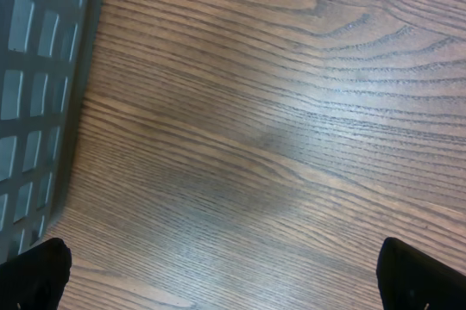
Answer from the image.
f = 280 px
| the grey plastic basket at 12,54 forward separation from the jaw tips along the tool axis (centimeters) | 7.6 |
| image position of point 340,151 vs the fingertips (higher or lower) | higher |
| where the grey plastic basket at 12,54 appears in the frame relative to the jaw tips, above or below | above |
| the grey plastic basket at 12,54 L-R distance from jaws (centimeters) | 10.2 to the left |
